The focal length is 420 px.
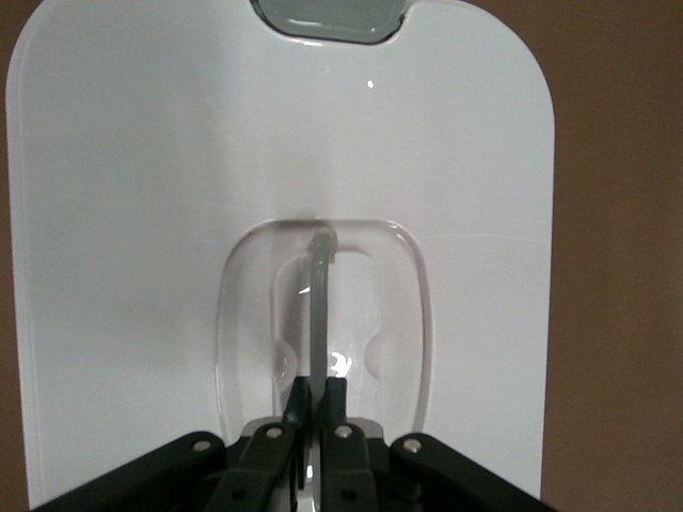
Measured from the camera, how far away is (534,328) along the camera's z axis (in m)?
0.211

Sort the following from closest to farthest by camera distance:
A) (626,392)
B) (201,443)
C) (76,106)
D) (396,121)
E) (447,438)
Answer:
(201,443) < (76,106) < (396,121) < (447,438) < (626,392)

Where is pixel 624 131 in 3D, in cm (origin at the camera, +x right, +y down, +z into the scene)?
(28.2, -13.0, 41.3)

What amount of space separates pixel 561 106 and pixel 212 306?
0.379 meters

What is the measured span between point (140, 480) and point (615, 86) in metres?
0.495

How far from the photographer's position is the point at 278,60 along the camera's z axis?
16.5 centimetres

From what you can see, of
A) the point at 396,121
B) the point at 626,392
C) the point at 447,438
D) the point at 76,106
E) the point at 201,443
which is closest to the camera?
the point at 201,443

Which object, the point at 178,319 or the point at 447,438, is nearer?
the point at 178,319

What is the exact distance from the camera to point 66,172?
0.493 feet

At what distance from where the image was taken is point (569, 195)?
0.399 metres

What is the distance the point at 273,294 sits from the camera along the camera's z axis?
0.587 feet

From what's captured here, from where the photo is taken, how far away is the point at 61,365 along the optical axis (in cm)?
15.6

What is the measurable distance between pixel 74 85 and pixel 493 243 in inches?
7.32

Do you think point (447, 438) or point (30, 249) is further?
point (447, 438)

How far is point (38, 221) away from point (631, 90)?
1.648 feet

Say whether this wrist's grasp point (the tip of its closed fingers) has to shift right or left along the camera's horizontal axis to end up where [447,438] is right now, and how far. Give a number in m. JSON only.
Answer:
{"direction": "right", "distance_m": 0.061}

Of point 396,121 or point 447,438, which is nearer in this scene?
point 396,121

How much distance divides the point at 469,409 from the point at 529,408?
0.119ft

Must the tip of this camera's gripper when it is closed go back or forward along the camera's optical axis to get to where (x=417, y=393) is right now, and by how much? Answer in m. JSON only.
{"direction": "forward", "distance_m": 0.033}

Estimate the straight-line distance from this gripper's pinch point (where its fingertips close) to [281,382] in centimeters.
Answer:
2.7

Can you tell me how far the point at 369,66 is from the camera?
6.88 inches

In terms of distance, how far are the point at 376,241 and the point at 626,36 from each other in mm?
405

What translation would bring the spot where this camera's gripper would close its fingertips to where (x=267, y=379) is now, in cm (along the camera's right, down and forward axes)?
(-2.4, -1.0, 1.6)

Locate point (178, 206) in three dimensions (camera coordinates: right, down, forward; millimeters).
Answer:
(-65, -21, 161)

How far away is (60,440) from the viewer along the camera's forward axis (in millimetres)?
158

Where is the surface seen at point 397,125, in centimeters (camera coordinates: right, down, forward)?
(2.3, -5.9, 18.1)

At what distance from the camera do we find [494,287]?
0.202m
